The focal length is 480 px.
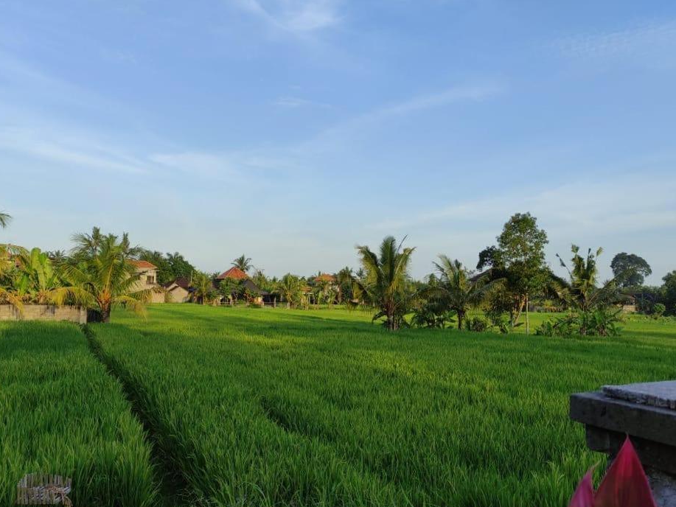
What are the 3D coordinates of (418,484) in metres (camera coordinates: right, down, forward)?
(0.46, 1.34, 2.82)

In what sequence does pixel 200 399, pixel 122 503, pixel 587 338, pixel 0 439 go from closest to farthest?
pixel 122 503 → pixel 0 439 → pixel 200 399 → pixel 587 338

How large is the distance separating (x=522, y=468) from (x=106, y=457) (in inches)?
101

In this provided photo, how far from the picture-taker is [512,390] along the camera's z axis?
19.0 ft

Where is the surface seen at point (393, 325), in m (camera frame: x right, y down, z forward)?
(1.84, 2.44, 16.43)

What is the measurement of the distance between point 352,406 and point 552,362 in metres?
5.08

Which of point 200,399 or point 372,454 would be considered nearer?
point 372,454

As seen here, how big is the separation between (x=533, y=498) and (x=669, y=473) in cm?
144

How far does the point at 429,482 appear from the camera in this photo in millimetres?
2854

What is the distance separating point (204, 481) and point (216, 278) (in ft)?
180

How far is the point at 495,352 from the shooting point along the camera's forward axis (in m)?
9.71

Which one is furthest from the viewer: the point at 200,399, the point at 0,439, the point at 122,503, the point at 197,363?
the point at 197,363

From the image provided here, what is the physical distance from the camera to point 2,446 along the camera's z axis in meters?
3.04

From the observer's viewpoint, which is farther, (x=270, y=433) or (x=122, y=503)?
(x=270, y=433)

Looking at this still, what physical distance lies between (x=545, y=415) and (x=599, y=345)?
852 centimetres

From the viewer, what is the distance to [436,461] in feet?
10.1

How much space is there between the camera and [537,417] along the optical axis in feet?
14.6

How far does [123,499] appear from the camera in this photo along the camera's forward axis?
2.69 metres

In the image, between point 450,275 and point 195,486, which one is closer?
point 195,486

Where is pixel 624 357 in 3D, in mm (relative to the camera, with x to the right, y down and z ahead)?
(5381, 1974, 9401)

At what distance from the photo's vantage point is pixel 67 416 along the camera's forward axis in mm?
3898

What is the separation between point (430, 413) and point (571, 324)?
1349cm

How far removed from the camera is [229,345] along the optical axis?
9.94 metres
